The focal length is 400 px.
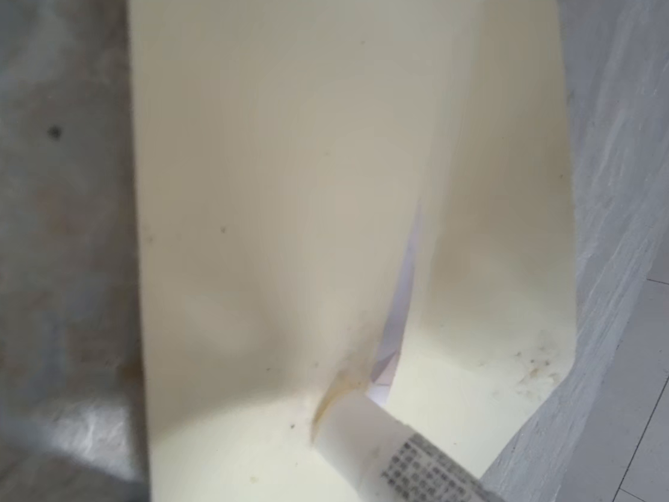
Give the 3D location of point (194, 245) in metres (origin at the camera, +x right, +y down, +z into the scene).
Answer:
(-0.029, -0.001, 0.080)

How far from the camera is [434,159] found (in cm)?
13.1

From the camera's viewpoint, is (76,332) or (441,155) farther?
(441,155)

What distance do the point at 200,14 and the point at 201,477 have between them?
0.096 meters

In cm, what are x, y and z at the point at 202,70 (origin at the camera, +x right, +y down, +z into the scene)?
(-2.5, -3.1, 7.4)

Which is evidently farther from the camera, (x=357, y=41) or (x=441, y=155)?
(x=441, y=155)

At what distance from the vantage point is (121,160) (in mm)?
67

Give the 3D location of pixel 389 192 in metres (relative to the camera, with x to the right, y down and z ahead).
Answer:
(0.014, -0.014, 0.119)

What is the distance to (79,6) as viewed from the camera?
0.058m

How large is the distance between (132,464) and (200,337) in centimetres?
3.1

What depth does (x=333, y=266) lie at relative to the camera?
0.111 m

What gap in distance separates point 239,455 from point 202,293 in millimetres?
47

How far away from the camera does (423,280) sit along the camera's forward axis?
145mm

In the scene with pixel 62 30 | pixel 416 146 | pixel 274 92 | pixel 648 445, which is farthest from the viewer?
pixel 648 445

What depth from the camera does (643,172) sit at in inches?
13.86

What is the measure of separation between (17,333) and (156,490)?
0.050 meters

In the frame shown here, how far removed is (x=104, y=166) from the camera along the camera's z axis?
0.065 metres

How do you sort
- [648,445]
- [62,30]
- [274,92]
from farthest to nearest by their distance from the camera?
[648,445] → [274,92] → [62,30]

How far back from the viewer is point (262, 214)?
0.296 ft

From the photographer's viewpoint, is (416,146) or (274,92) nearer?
(274,92)

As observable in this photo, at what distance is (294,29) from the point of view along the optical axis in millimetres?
86

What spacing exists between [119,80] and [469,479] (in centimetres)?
11.6

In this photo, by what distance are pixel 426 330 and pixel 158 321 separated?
10.3 cm
